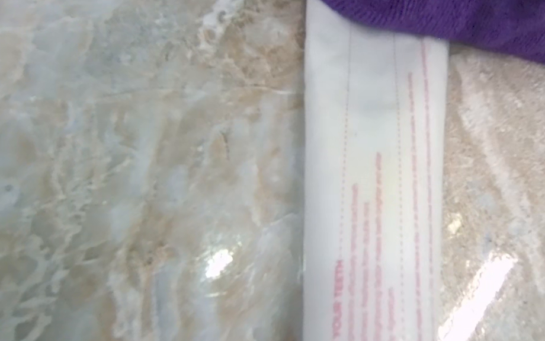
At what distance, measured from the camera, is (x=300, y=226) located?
0.111m

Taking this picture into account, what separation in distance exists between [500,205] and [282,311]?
0.235ft

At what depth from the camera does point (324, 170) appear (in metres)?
0.105

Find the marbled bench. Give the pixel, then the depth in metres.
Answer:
(54, 124), 0.121 metres

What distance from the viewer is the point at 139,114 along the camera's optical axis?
0.121 meters

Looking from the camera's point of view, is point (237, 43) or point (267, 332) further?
point (237, 43)

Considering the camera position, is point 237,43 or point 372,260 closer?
point 372,260

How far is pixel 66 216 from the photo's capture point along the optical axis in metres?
0.115

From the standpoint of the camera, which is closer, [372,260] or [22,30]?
[372,260]

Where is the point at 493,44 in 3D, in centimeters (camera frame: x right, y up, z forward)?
(7.3, 3.9, 11.9)

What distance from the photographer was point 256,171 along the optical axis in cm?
11.6

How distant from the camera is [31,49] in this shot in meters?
0.127

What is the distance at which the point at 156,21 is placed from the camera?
129 millimetres

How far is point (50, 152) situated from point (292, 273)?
68mm

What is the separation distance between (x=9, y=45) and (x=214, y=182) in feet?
0.211

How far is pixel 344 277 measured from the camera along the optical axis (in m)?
0.091

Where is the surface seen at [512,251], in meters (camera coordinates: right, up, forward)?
(0.072, -0.023, 0.108)

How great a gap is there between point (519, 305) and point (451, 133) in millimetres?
53
